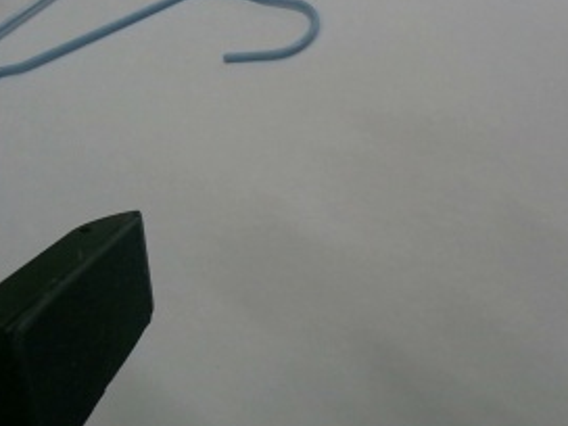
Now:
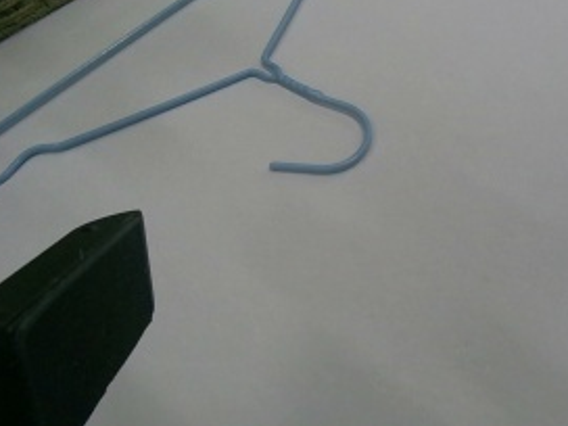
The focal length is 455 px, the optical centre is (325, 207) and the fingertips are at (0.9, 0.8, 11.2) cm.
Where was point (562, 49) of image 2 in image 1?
out of view
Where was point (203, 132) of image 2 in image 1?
[160, 41]
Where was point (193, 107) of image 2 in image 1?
[149, 22]
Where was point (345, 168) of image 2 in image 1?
[292, 52]
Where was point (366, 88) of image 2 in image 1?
out of view
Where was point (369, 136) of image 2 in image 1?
[316, 24]
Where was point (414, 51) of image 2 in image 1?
out of view
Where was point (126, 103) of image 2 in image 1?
[84, 24]
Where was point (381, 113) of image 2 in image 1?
[326, 4]
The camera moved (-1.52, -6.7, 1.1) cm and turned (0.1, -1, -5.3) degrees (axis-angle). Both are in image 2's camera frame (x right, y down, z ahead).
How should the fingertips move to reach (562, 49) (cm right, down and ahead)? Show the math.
Match in image 1: out of view, so can't triangulate
Depth by eye ≈ 27.4 cm
Right of the camera ≈ 14.4 cm
Down from the camera ≈ -9.7 cm
Offset = (right, down, depth) − fingertips = (14.4, -9.7, 27.4) − (0.9, 0.8, 11.2) = (13.5, -10.5, 16.2) cm
Would the fingertips close on that exact spot? no
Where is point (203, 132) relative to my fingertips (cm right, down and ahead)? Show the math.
Match in image 1: (160, 41)
Lens distortion: small
Without the rotation = (160, 41) rotated by (-0.1, 1, 5.3) degrees = (185, 29)
Parallax in y = 29 − 132 = -103 px
Pixels from centre = 29 − 207 = -178 px
Depth = (focal length × move down − pixels from centre × move ahead) ÷ parallax = (455 × (-6.7) − (-178) × 1.1) ÷ (-103) = (-3048.5 − (-195.8)) ÷ (-103) = -2852.7 ÷ (-103) = 27.7 cm
Right of the camera = (x − centre x) × depth ÷ focal length = (203 − 325) × 27.7 ÷ 455 = -7.4 cm
Down from the camera = (y − centre y) × depth ÷ focal length = (132 − 207) × 27.7 ÷ 455 = -4.6 cm
Offset = (right, down, depth) − fingertips = (-7.4, -4.6, 27.7) − (0.9, 0.8, 11.2) = (-8.3, -5.4, 16.5) cm
Would the fingertips close on that exact spot? no
